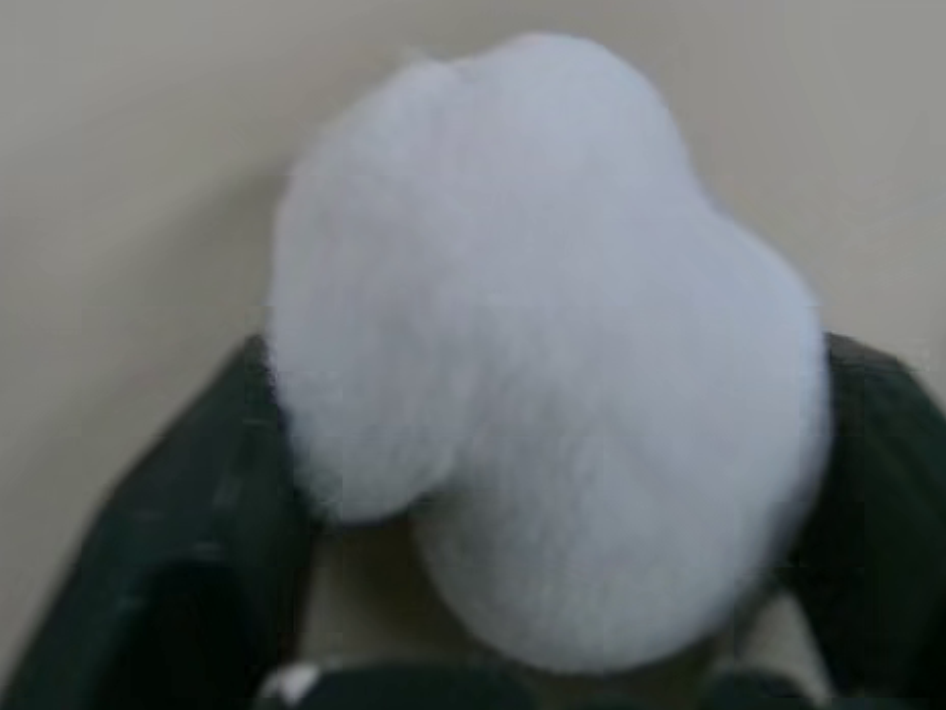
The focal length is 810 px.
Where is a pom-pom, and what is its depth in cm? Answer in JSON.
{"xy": [535, 347], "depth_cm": 6.7}
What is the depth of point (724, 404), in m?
0.071
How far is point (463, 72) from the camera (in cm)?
7.9
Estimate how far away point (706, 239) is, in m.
0.076
